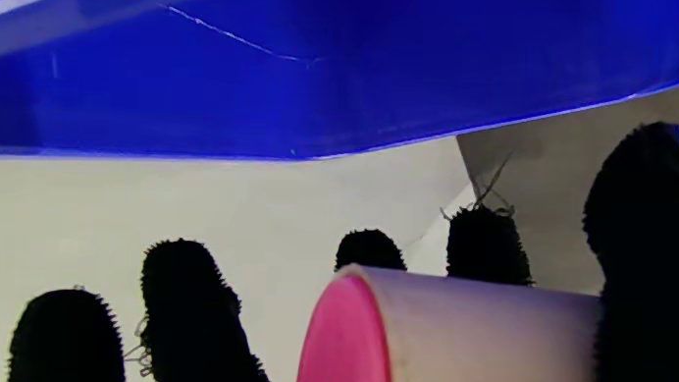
Looking at point (x=61, y=137) and point (x=308, y=64), what sits nearer the lens is point (x=61, y=137).
Point (x=429, y=220) has a depth from the camera of 29.3cm.
Point (x=420, y=49) appears at a camera distance of 27.0cm.
The range from the camera to point (x=303, y=32) is 27.9cm.
